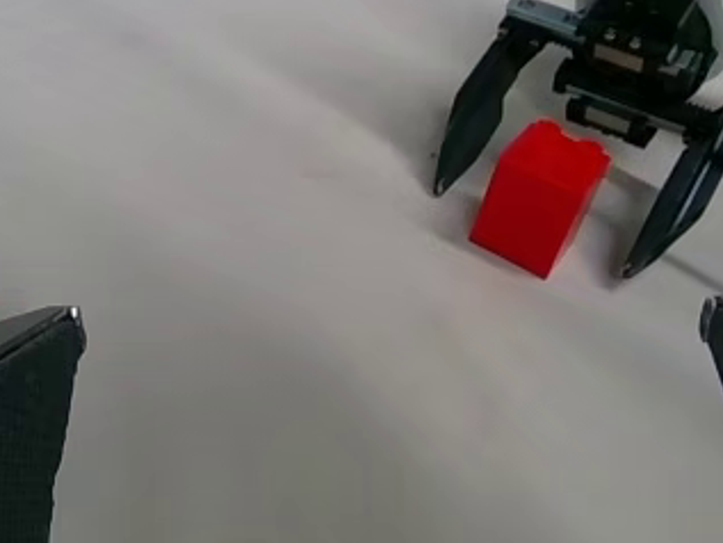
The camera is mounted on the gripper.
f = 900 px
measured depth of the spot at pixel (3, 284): 26.1 cm
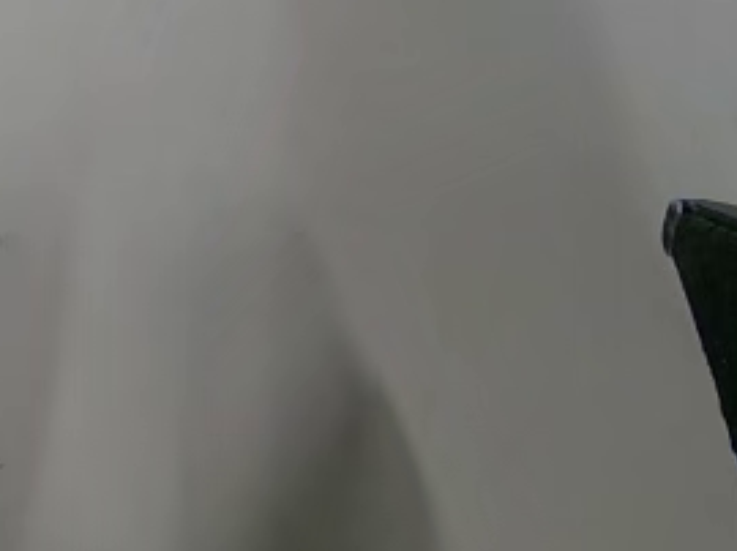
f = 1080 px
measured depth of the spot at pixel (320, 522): 12.5 cm
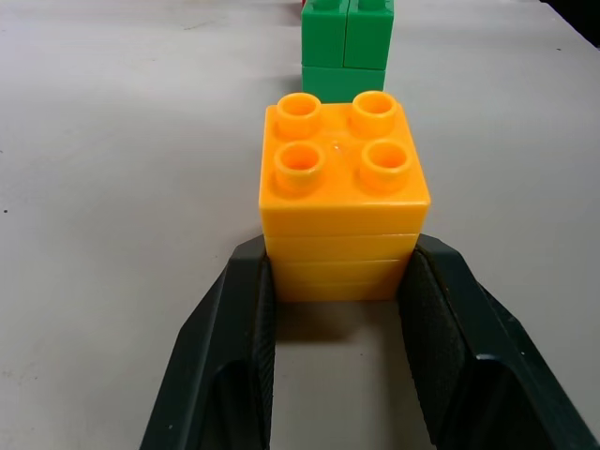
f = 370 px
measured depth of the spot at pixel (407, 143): 8.1 cm
